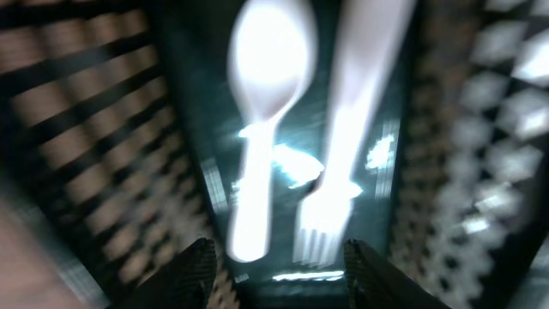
### What is the distance between the camera and the spot at pixel (426, 251)?
12.2 cm

### From this vantage point, how far off is the spot at pixel (157, 146)?
10.9 cm

### Compute the depth difference, the spot at pixel (227, 227) minus the spot at pixel (163, 206).
5.9 cm

### Estimate the camera's range to the spot at pixel (165, 95).
11.4 cm

### Which is farther out, the spot at pixel (15, 128) or the spot at pixel (184, 118)?
The spot at pixel (184, 118)

